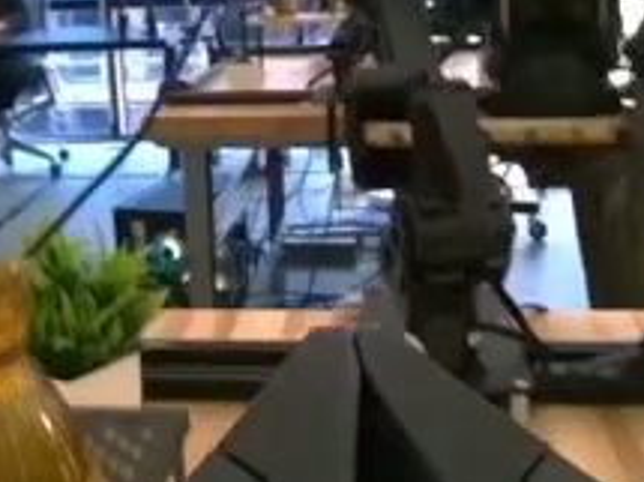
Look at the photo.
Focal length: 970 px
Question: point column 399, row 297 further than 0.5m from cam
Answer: yes

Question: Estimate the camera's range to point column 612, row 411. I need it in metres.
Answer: 0.744

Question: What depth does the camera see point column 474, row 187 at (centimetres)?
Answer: 44.7

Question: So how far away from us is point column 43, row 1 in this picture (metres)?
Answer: 4.383

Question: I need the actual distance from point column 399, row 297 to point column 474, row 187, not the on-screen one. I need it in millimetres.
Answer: 301

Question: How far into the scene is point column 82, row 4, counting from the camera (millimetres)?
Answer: 4375

